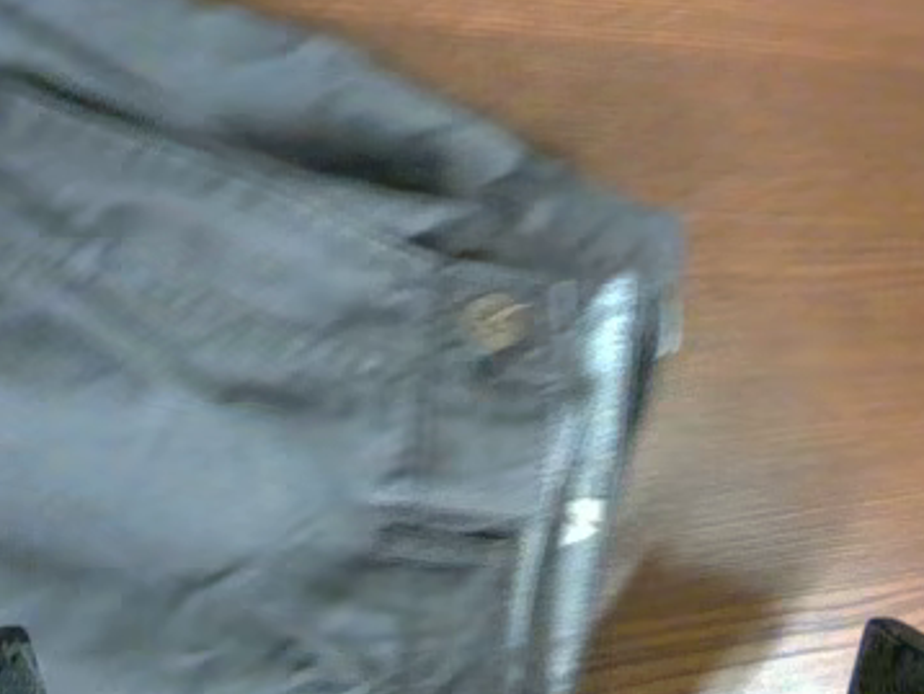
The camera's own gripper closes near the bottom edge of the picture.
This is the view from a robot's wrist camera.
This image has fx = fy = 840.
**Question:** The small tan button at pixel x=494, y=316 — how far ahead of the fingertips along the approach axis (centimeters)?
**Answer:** Roughly 17.3cm.

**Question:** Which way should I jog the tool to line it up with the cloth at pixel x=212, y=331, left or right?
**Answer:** Left.

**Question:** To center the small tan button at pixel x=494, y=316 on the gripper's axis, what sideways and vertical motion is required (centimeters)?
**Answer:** Right 1.3cm / down 2.7cm.

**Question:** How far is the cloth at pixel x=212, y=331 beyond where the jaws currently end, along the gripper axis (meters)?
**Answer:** Roughly 0.154m.

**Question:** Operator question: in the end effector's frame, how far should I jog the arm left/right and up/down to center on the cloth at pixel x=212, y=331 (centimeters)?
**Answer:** Left 7.0cm / down 2.4cm.

